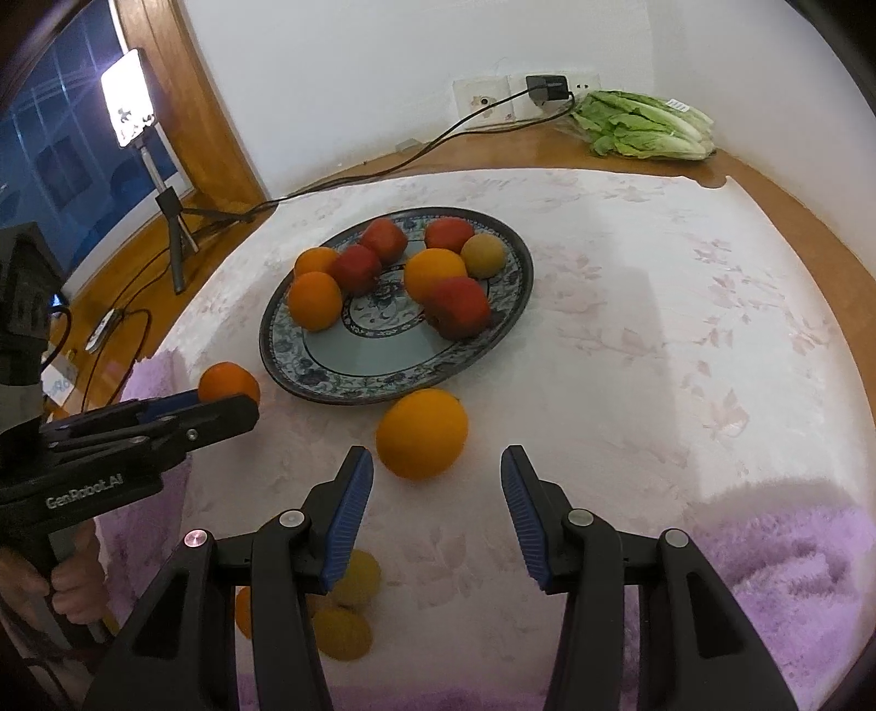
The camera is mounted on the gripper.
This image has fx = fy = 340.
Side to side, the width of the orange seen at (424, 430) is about 39 millimetres.
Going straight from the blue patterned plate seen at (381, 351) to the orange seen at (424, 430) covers 72 millimetres.
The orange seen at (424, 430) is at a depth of 125 millimetres.
